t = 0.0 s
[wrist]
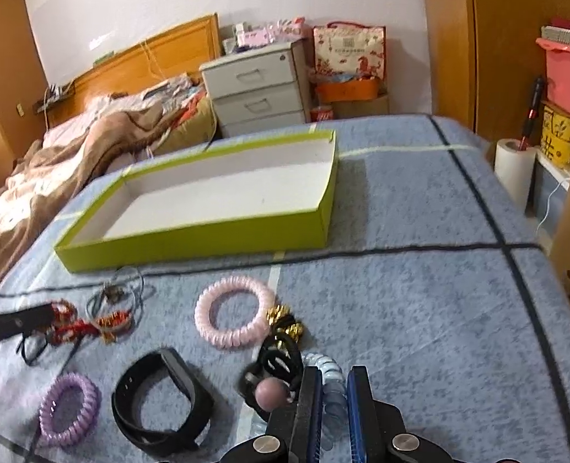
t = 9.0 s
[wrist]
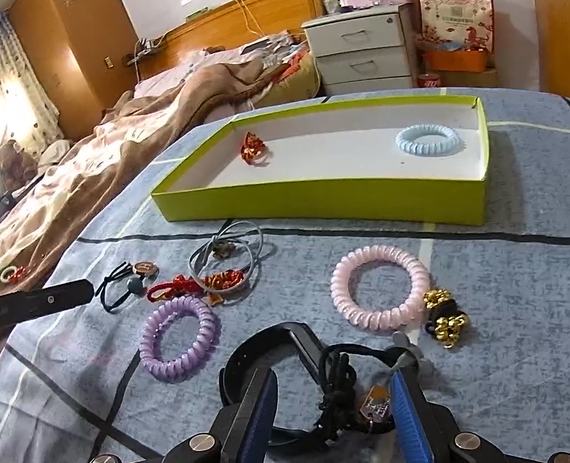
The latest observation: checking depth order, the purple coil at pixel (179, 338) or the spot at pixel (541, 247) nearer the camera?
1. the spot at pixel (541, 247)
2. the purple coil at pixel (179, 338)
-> 1. the spot at pixel (541, 247)
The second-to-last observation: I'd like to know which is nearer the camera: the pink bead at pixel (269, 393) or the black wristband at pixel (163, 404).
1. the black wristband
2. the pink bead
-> 2. the pink bead
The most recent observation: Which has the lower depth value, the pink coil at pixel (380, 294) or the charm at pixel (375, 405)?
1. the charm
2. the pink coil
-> 1. the charm
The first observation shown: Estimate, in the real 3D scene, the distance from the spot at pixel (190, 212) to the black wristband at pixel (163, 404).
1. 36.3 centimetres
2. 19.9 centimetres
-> 2. 19.9 centimetres
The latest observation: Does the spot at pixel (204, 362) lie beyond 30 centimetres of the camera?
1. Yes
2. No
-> 2. No
